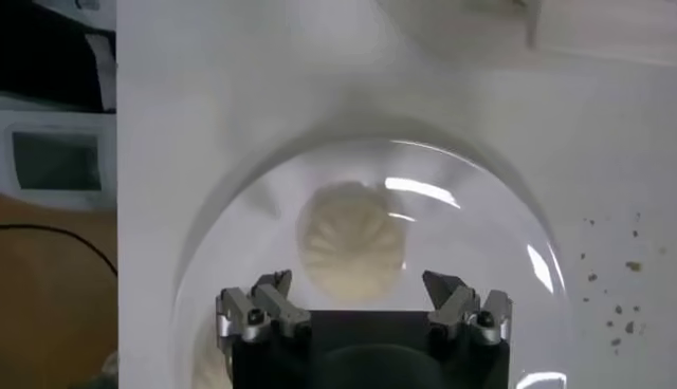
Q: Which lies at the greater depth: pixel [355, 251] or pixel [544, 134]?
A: The more distant is pixel [544, 134].
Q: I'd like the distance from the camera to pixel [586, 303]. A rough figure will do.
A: It's roughly 31 cm from the lens.
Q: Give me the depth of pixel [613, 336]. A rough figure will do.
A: Pixel [613, 336] sits about 32 cm away.
